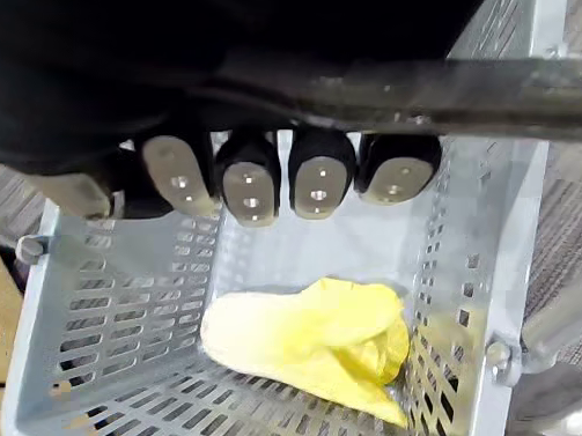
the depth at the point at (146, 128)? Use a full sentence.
From where the picture was taken, the point at (146, 128) is about 6.6 centimetres away.

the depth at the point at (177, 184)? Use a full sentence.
From where the picture was taken, the point at (177, 184) is about 8.4 centimetres away.

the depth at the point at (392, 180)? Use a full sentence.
From where the picture was taken, the point at (392, 180) is about 8.7 centimetres away.

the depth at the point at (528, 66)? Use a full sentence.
From where the picture was taken, the point at (528, 66) is about 5.6 centimetres away.

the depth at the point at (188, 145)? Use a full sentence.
From where the picture was taken, the point at (188, 145) is about 7.2 centimetres away.

